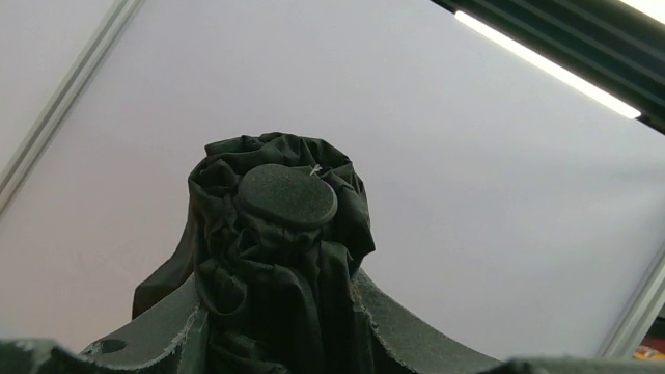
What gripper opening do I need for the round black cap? 2.4 cm
